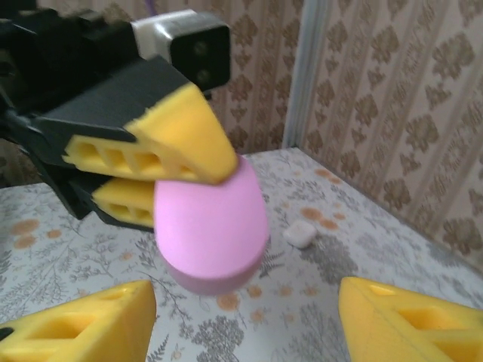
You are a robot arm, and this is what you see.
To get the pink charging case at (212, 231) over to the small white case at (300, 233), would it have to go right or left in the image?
Right

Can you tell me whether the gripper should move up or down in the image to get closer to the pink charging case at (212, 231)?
Up

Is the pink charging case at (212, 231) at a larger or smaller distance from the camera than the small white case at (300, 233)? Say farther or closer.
Closer

